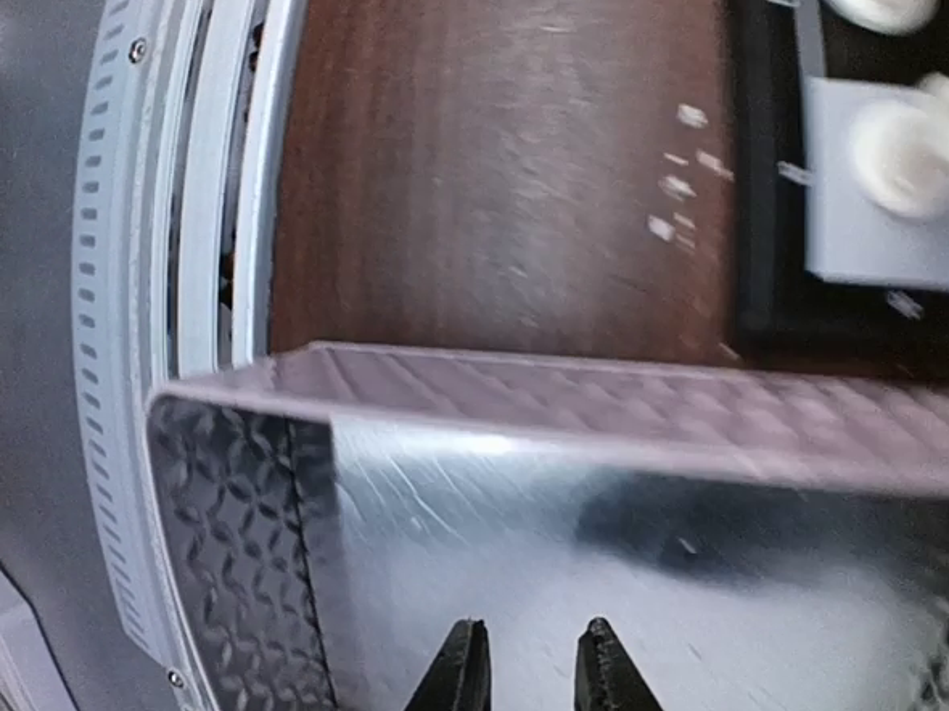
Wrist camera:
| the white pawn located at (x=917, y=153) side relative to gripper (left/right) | Right |
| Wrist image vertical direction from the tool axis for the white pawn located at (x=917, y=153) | Up |
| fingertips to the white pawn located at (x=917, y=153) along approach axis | 0.5 inches |
